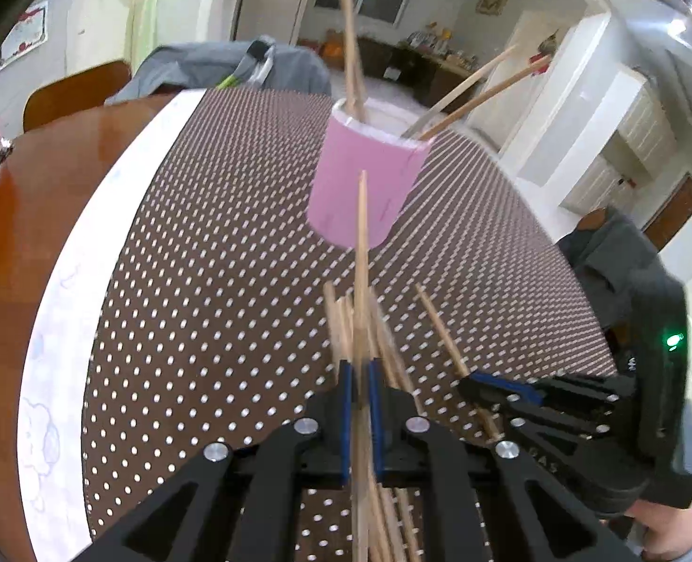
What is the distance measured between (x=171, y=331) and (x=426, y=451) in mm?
178

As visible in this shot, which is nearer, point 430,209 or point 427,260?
point 427,260

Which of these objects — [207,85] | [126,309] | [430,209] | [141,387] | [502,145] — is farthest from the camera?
[502,145]

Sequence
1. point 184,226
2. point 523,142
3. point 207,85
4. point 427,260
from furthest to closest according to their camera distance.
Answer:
point 523,142
point 207,85
point 427,260
point 184,226

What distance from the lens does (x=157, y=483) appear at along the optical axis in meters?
0.111

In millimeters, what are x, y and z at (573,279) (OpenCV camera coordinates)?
(353, -7, 350)

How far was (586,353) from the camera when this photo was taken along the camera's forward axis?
262 millimetres

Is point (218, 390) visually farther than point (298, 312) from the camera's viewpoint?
No

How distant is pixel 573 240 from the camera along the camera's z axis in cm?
62.5

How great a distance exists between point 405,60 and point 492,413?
4622 mm

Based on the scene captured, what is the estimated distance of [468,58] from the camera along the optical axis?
2857mm

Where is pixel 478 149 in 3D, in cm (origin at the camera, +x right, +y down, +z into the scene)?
(28.6, -29.2, 54.3)

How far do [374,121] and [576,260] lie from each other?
2.392 ft

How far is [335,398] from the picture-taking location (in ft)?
0.308

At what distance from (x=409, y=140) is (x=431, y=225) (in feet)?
0.464

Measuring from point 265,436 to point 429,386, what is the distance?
0.120 meters

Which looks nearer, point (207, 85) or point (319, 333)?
point (319, 333)

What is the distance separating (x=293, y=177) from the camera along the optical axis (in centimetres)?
30.1

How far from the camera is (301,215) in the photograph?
26.9 centimetres

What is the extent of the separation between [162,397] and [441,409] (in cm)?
19.1

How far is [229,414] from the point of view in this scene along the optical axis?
0.500 feet

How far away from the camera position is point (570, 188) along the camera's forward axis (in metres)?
2.456

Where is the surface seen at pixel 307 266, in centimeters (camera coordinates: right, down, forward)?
(-3.1, -1.2, 23.4)
